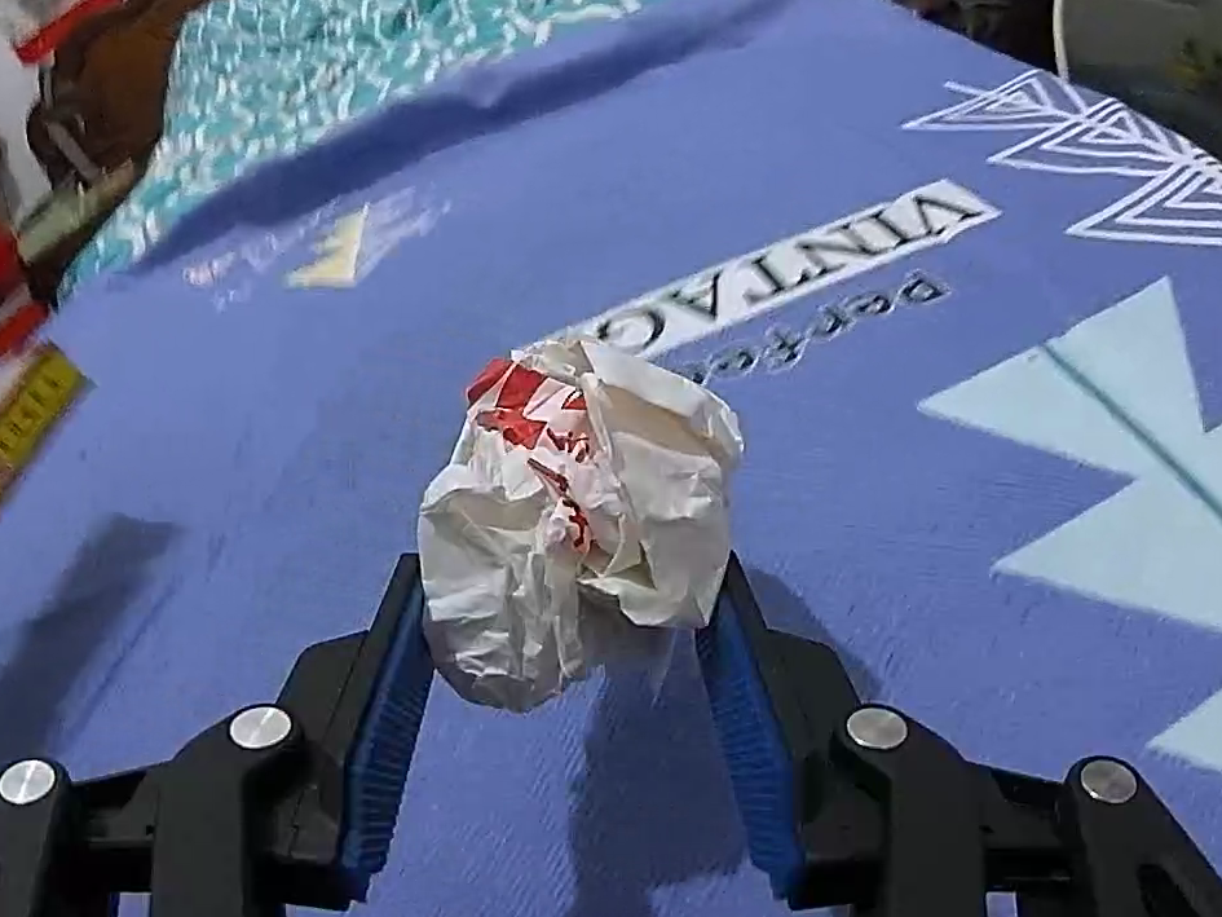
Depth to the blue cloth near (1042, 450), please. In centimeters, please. 15.4 cm
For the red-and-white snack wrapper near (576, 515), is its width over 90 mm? nope
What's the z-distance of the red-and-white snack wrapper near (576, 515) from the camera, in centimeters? 10.7 cm
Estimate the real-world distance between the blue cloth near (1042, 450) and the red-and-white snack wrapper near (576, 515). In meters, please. 0.114 m
